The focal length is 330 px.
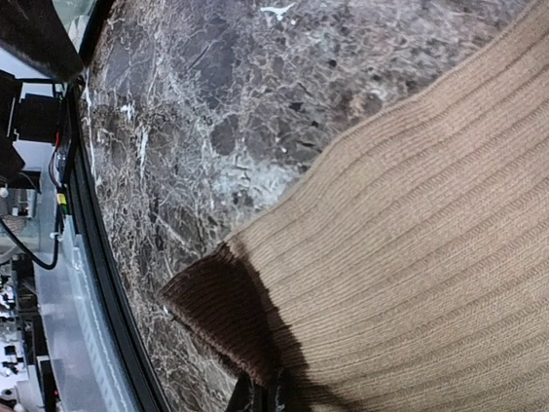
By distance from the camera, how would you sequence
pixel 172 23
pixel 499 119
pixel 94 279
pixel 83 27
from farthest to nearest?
pixel 83 27
pixel 94 279
pixel 172 23
pixel 499 119

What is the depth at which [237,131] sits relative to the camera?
0.118 metres

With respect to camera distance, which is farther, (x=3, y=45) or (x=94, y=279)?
(x=94, y=279)

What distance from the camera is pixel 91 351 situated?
0.250 metres

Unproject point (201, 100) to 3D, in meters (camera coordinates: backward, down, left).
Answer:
(-0.137, -0.045, 0.031)

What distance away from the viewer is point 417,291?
0.224ft

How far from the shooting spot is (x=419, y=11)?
7.0cm

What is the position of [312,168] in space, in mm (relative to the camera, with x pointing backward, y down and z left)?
(-93, -10, -11)

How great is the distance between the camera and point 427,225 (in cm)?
6.8

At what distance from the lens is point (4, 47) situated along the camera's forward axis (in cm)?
7.1

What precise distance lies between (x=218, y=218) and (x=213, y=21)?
9.1cm

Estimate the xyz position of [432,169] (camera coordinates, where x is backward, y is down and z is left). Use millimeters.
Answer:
(-69, -8, -35)

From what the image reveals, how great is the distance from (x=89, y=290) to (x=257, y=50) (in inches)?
9.19

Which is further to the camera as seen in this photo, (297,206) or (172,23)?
(172,23)

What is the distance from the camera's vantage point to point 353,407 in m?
0.075

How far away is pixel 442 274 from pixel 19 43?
0.132 m

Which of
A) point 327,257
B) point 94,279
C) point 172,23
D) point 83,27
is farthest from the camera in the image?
point 83,27

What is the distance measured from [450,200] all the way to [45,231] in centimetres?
61.9

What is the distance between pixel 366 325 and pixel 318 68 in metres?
0.072

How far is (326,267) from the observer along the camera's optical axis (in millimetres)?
86

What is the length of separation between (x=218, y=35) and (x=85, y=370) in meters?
0.327

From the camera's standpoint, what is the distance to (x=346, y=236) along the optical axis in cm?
8.3

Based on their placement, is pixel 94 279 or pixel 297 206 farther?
pixel 94 279
